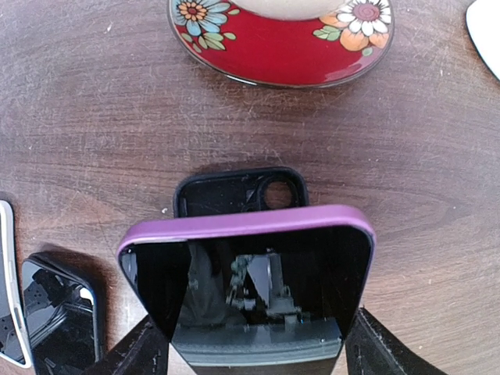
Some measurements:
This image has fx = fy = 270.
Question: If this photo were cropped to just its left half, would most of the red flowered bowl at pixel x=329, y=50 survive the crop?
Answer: No.

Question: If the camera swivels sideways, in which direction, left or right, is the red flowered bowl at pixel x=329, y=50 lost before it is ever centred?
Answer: Left.

